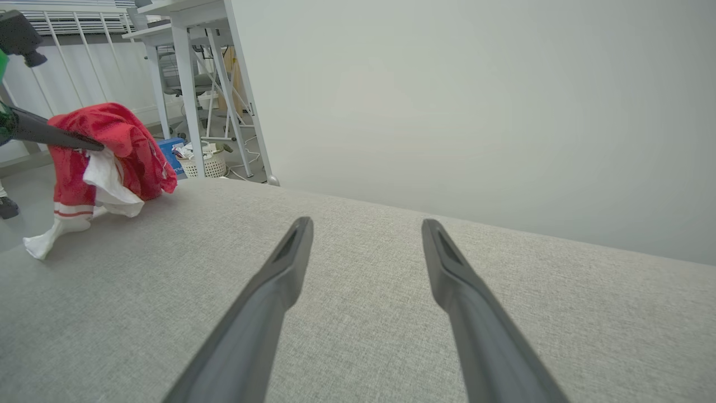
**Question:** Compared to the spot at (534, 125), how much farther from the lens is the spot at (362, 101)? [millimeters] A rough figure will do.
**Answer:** 137

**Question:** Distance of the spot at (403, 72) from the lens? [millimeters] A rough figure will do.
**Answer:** 487

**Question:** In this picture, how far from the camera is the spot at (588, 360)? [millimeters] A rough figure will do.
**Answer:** 168

